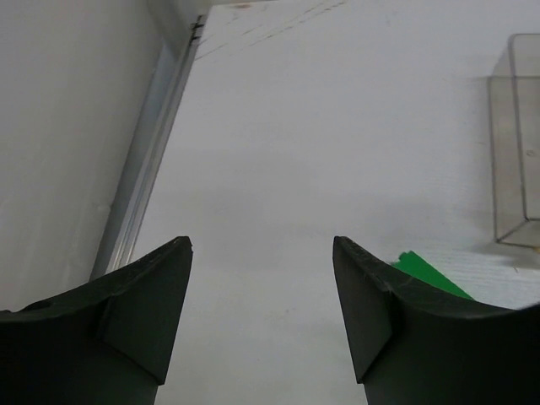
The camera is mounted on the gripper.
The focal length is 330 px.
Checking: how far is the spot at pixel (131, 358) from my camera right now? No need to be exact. 9 centimetres
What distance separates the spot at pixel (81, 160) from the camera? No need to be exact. 44 centimetres
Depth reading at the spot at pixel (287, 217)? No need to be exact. 39 centimetres
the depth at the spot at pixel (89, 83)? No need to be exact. 44 centimetres
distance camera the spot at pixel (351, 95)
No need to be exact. 44 centimetres
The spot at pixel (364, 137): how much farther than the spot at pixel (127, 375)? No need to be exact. 32 centimetres
